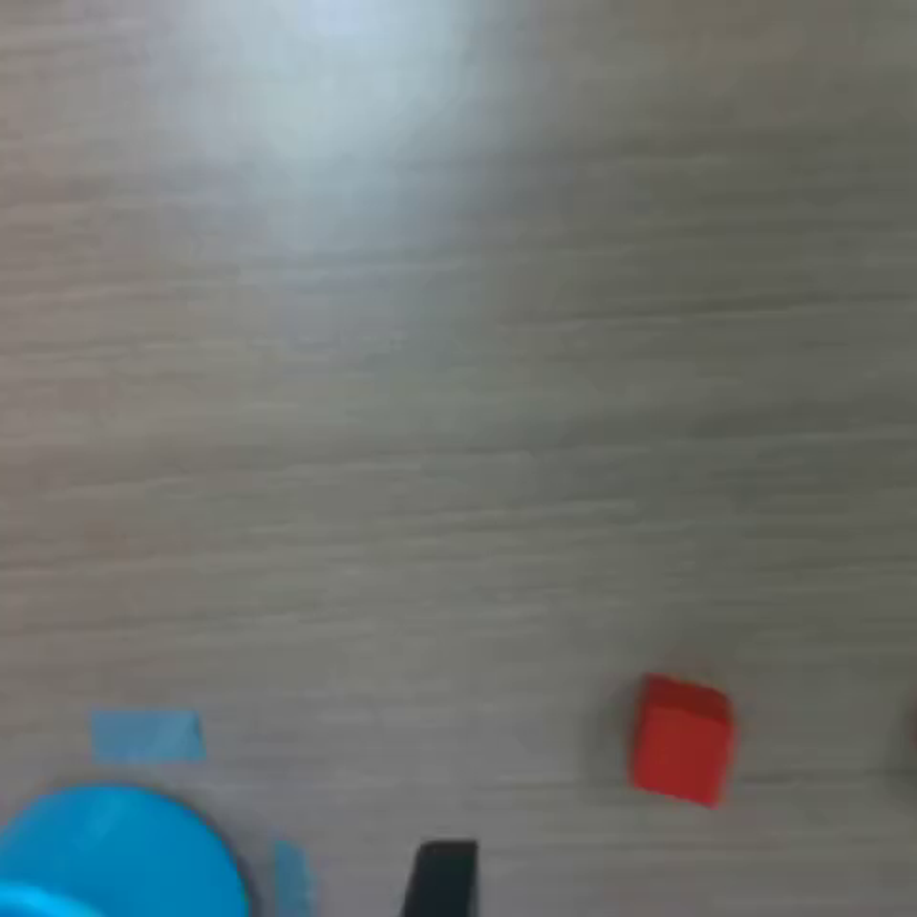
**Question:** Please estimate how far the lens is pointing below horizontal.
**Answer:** 78°

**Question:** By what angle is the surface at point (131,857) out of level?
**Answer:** 84°

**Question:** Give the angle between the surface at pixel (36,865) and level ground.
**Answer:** 81°

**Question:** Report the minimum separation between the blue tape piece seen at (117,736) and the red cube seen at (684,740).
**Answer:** 13.2 cm

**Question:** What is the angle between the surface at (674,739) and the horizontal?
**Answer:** 11°

